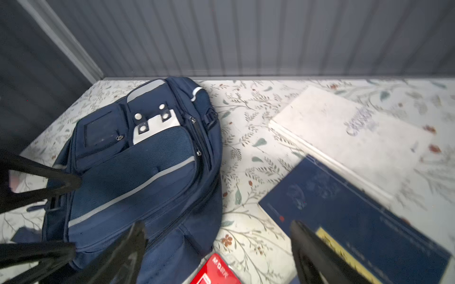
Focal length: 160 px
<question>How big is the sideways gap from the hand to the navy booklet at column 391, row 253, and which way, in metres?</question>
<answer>It comes to 0.215 m to the right.</answer>
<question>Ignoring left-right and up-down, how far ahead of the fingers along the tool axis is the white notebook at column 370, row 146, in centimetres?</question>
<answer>Something like 17.2 cm.</answer>
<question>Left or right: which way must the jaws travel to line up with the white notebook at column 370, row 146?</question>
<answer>Should be right.</answer>
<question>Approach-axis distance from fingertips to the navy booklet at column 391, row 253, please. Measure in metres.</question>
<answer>0.053 m more.</answer>
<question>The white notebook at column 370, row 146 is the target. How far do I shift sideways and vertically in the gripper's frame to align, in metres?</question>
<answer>It's 0.259 m to the right and 0.046 m down.</answer>
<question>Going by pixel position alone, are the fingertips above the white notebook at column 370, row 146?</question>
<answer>No.</answer>
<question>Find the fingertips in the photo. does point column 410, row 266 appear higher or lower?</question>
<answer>In the photo, point column 410, row 266 appears lower than the fingertips.</answer>
